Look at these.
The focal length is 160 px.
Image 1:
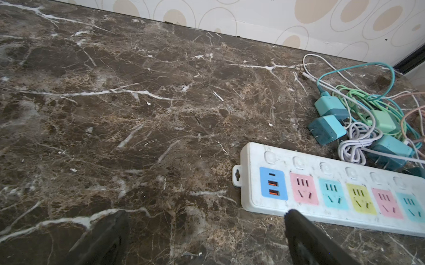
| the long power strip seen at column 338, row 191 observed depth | 21.5 cm |
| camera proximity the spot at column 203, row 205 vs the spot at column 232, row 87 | the spot at column 203, row 205 |
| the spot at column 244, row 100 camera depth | 29.6 cm |
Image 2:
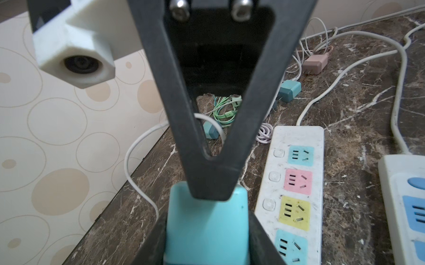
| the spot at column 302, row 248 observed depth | 18.6 cm |
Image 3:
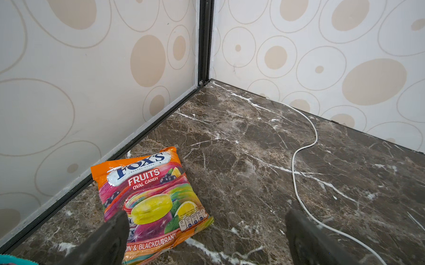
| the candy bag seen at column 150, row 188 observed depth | 22.1 cm |
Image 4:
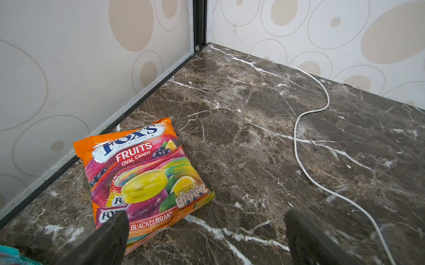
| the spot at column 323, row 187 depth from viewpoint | 22.9 cm |
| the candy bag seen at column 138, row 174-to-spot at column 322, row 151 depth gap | 7.8 cm |
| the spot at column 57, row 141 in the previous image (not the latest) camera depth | 24.5 cm |
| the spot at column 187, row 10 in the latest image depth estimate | 42.0 cm |
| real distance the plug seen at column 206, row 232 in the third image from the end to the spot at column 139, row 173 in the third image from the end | 43.2 cm |
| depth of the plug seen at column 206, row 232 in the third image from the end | 7.5 cm |
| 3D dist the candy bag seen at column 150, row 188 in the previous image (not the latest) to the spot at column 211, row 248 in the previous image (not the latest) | 11.1 cm |
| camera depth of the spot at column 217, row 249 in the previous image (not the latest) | 21.1 cm |
